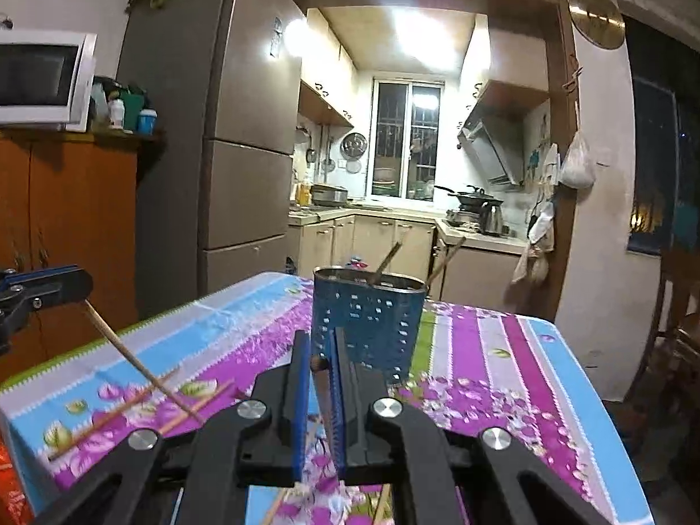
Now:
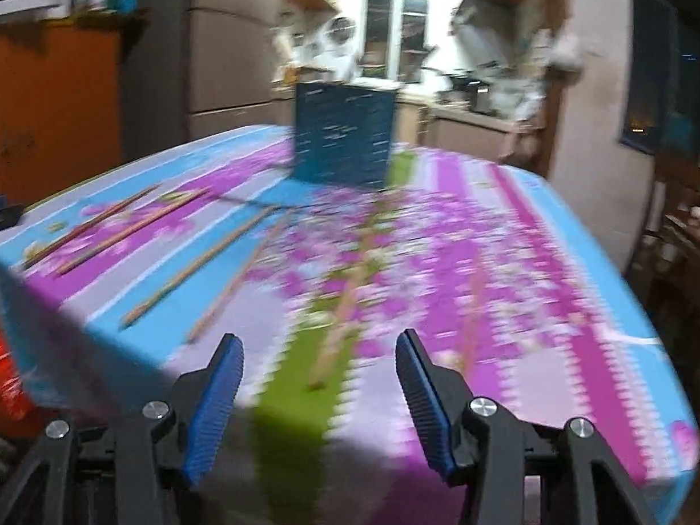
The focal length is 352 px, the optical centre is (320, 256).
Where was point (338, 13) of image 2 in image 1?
[351, 128]
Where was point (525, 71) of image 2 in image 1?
[534, 187]
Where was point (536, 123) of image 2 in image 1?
[546, 245]
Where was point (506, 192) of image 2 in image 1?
[522, 361]
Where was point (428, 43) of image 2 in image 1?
[438, 157]
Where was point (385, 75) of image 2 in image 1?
[396, 192]
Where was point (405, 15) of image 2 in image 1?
[416, 127]
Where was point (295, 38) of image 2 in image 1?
[309, 154]
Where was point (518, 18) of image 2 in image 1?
[526, 130]
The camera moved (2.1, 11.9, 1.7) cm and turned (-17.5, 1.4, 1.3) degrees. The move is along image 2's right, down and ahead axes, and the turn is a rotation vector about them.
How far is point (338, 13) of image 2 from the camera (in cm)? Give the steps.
In image 1: (351, 128)
Lens distortion: too large to triangulate
Estimated depth ~ 302.4 cm
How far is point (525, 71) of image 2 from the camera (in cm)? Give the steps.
In image 1: (534, 187)
Lens distortion: too large to triangulate
Estimated depth ~ 165.7 cm
